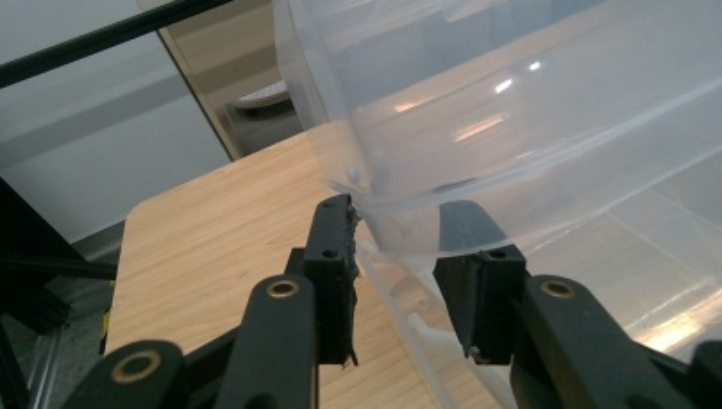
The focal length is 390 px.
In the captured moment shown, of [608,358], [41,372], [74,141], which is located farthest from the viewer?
[74,141]

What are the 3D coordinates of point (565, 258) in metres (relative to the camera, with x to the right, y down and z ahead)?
(0.154, 0.040, 0.292)

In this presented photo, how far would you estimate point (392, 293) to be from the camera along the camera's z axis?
0.306 meters

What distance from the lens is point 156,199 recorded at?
494 millimetres

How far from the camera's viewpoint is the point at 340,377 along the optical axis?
26.6cm

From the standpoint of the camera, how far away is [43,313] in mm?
1173

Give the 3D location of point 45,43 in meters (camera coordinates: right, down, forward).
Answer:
(-0.902, -0.460, 1.090)

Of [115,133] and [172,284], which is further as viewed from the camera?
[115,133]

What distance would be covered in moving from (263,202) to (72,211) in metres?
1.307

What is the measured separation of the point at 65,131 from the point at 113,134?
13.2 centimetres

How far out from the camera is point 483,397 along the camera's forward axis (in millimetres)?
234

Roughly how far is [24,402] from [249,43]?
122.4cm

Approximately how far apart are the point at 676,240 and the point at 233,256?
0.370 metres

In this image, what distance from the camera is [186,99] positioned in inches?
51.34

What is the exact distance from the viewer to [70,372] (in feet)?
3.543

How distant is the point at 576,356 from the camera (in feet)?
0.180

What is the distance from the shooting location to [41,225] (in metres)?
1.133

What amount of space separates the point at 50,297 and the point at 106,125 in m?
0.577

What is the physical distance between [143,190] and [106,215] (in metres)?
0.167

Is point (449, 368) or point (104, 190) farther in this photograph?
point (104, 190)

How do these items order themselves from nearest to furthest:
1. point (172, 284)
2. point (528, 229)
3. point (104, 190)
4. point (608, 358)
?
point (608, 358) → point (528, 229) → point (172, 284) → point (104, 190)

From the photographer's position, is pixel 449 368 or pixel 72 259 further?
pixel 72 259

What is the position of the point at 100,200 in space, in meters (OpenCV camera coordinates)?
(-0.940, -0.013, 1.381)
